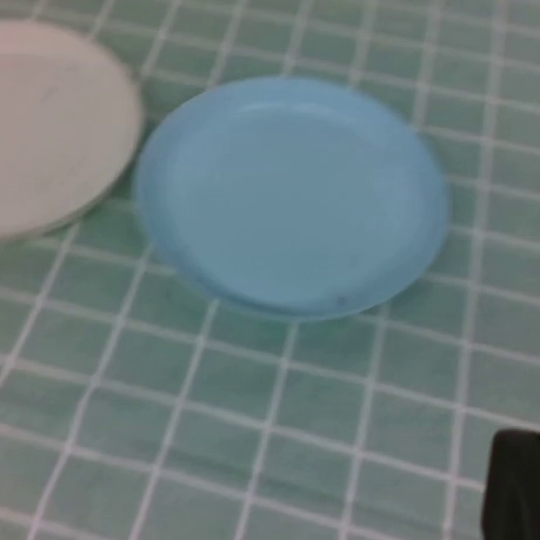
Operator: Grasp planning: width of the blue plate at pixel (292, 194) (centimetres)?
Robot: 19.9
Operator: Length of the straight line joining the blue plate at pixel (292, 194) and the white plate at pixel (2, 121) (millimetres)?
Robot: 195
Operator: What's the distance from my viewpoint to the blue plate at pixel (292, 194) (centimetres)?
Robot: 45.6
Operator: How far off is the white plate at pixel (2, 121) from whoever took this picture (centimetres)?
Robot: 46.9
